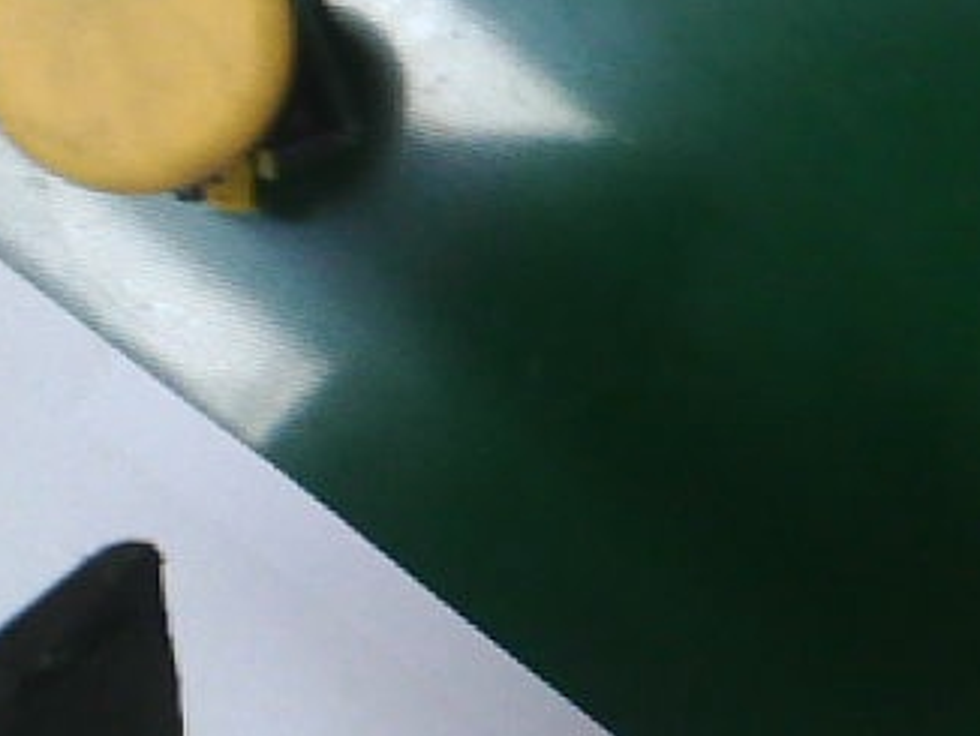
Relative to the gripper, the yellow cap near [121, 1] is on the left.
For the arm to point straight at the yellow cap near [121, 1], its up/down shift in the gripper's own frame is 4 cm up.
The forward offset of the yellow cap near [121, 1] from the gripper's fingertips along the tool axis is 7 cm.
